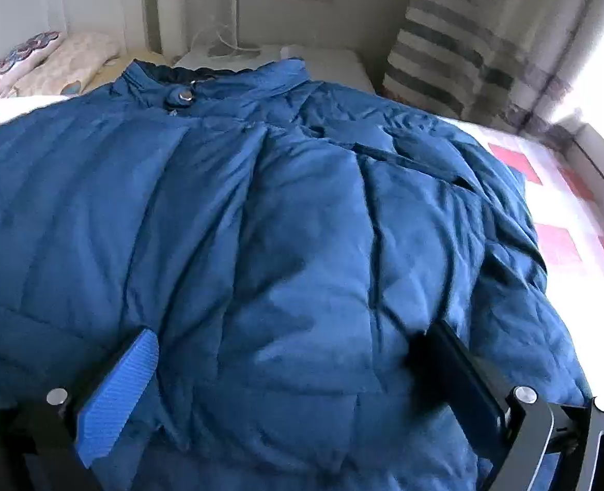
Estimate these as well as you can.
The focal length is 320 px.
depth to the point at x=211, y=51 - 76.7 cm
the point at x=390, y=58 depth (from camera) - 66.5 cm
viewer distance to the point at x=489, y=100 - 46.1 cm
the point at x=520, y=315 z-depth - 11.5 cm
